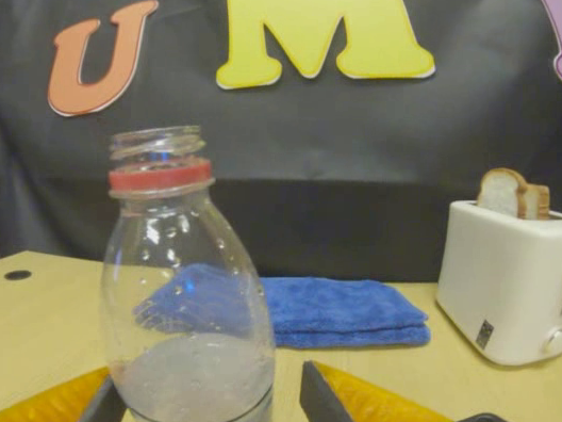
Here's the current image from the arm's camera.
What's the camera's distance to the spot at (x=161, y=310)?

I'd estimate 8.9 cm.

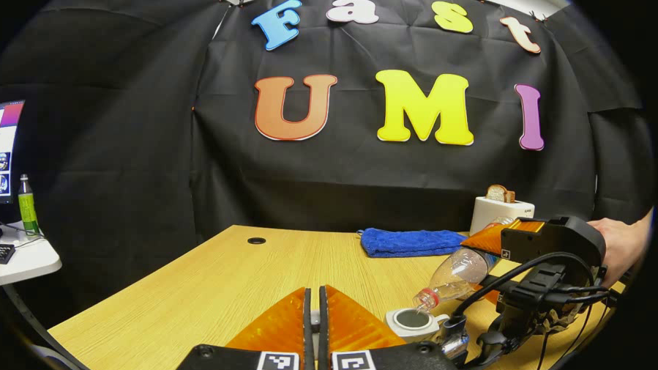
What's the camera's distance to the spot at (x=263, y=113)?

I'd estimate 82.3 cm.

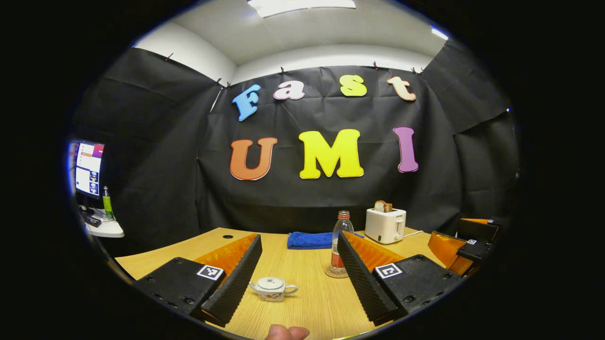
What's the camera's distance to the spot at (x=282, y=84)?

I'd estimate 100.2 cm.

